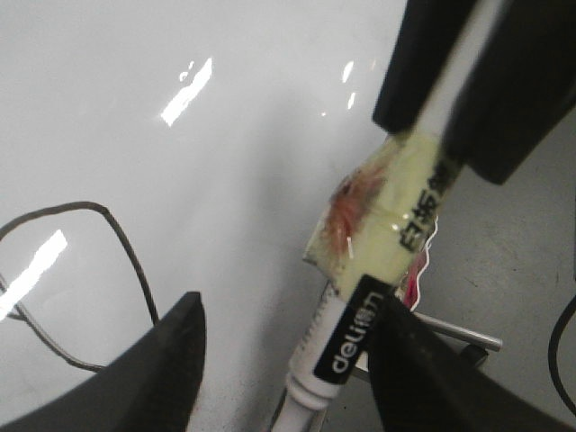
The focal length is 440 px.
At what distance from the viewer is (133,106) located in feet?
0.74

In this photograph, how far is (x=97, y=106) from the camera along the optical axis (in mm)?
215

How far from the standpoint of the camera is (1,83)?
19.1 cm

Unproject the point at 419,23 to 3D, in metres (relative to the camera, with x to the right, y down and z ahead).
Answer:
(0.027, -0.035, 0.091)

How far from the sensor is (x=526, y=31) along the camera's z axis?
8.3 centimetres

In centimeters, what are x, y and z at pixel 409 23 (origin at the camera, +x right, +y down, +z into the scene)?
(2.5, -3.7, 9.4)

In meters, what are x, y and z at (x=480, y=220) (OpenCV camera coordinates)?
(0.520, 0.059, 1.213)

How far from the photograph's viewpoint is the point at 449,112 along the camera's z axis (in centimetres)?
8.9

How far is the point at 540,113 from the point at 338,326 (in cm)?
6.0

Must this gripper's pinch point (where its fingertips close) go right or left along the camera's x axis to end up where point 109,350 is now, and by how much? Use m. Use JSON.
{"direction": "left", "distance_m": 0.076}

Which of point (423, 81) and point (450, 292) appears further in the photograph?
point (450, 292)

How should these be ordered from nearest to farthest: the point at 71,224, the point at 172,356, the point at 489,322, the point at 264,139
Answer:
1. the point at 172,356
2. the point at 71,224
3. the point at 264,139
4. the point at 489,322

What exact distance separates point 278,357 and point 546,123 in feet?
0.61

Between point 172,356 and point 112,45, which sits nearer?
point 172,356

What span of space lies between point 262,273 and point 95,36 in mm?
149

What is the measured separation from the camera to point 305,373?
92 mm

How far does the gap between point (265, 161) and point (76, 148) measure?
0.11 metres

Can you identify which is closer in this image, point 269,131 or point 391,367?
point 391,367

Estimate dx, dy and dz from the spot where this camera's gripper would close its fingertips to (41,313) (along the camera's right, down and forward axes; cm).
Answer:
(-9.8, 1.3, 6.3)

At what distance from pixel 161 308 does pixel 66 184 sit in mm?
70

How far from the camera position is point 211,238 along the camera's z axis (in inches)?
9.20

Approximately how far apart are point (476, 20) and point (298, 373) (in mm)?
79

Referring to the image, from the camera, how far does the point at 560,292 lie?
1082mm

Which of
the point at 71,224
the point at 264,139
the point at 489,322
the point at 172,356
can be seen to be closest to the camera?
the point at 172,356

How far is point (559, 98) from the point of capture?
0.300 feet

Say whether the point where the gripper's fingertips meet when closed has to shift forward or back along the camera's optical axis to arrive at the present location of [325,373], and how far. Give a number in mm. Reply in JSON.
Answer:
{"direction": "back", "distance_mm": 25}

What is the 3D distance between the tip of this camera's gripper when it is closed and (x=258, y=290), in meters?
0.13
